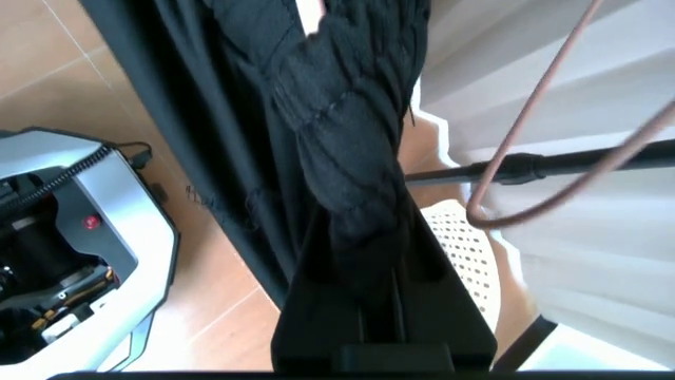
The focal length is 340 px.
Depth to the point at (552, 98), please. [centimetres] Format: JSON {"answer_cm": 87}
ok so the point at (49, 124) and the point at (575, 308), which one is further away from the camera in this shot
Format: JSON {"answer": "point at (575, 308)"}
Check whether the distance from the camera to the point at (544, 59) is below 190 cm. Format: JSON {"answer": true}
Estimate how far from the lens the point at (566, 343) is. [centimetres] Format: JSON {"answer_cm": 128}
